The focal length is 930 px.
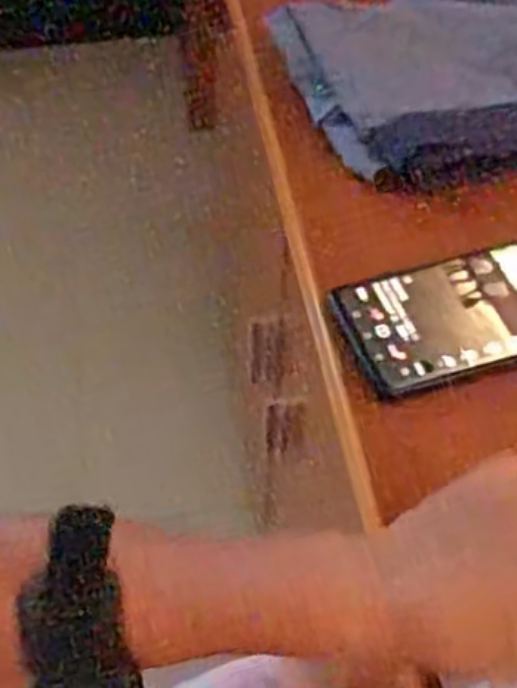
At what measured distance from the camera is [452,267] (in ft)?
1.670

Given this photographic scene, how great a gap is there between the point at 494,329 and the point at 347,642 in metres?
0.205

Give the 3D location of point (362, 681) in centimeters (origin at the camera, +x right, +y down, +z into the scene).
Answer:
(6.8, 22.2, 60.2)

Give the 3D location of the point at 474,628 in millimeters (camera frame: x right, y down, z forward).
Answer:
(79, 104, 337)

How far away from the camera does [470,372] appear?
0.471 meters

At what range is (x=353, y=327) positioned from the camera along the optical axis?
1.600 ft

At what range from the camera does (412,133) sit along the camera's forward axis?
1.884 ft

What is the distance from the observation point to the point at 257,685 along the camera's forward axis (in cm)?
58.9

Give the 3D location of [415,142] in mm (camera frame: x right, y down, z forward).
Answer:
(95, -122, 574)

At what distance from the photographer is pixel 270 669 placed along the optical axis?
602 mm

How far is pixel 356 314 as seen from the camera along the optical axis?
0.492m

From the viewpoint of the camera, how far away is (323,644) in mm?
341

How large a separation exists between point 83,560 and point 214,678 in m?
0.290

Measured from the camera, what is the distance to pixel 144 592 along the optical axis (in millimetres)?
340
